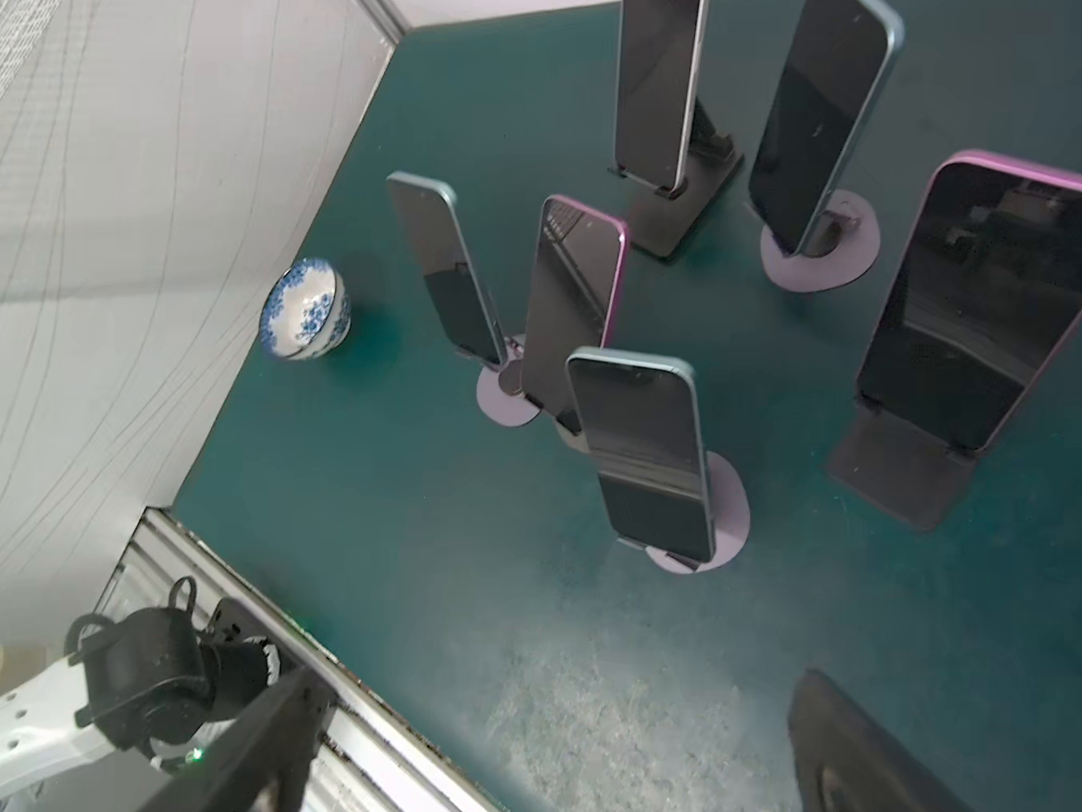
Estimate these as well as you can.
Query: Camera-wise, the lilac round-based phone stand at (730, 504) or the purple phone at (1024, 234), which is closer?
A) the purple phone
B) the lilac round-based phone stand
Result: A
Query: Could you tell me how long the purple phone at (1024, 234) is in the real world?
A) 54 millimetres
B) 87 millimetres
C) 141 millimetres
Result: C
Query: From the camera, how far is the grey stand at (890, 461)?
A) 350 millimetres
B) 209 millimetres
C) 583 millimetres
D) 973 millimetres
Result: A
